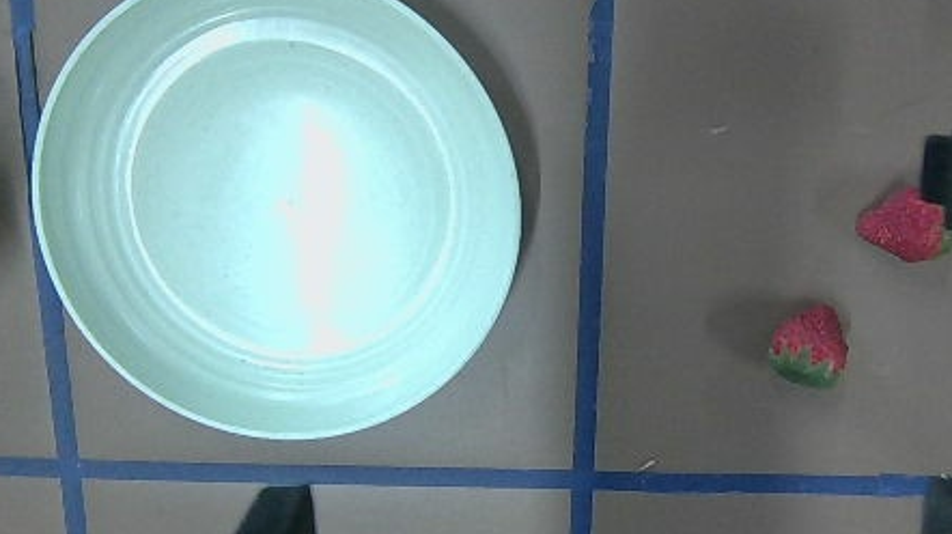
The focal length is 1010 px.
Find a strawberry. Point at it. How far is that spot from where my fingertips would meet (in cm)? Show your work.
Where the fingertips would meet: at (617, 502), depth ≈ 15.9 cm
Strawberry: at (808, 356), depth ≈ 42.5 cm
Forward = object depth - fingertip depth = 42.5 - 15.9 = 26.6 cm
Right of the fingertips ≈ 10.0 cm
Down from the fingertips ≈ 0.3 cm
Straight-line distance = √(forward² + right² + down²) = √(26.6² + 10.0² + 0.3²) = 28.4 cm
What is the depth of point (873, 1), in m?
0.41
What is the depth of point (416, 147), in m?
0.42
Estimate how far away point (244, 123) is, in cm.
41.5
